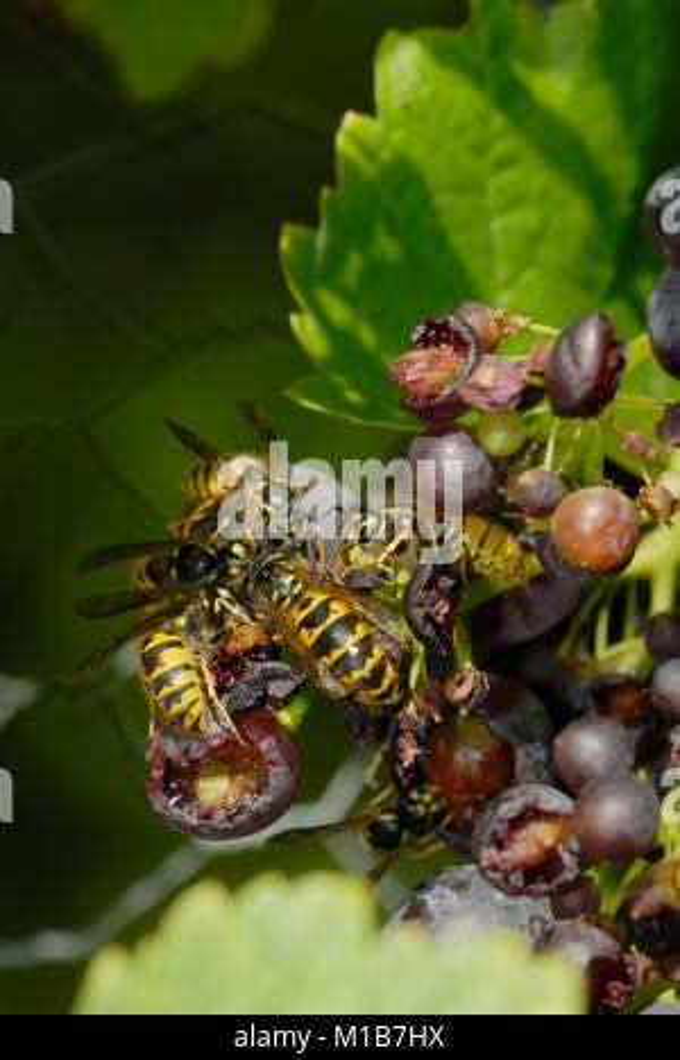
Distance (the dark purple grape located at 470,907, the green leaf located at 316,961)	0.03 metres.
